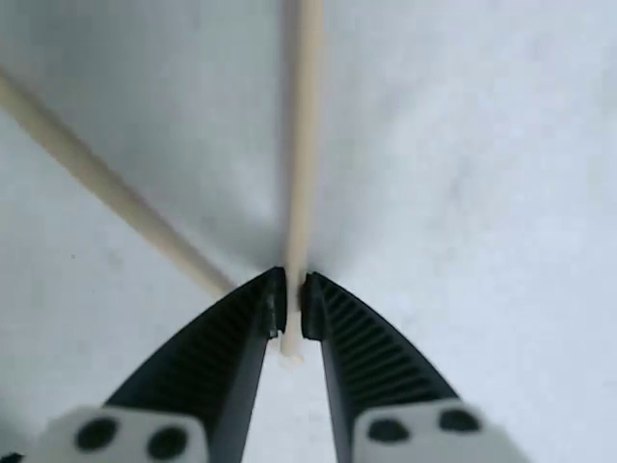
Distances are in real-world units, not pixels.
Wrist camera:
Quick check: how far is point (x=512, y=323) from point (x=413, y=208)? About 5.9 cm apart.
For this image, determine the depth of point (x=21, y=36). It's roughly 11.9 cm from the lens.
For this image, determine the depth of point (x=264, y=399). Estimated at 18.4 cm.
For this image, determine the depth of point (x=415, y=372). Roughly 9.4 cm from the viewpoint.
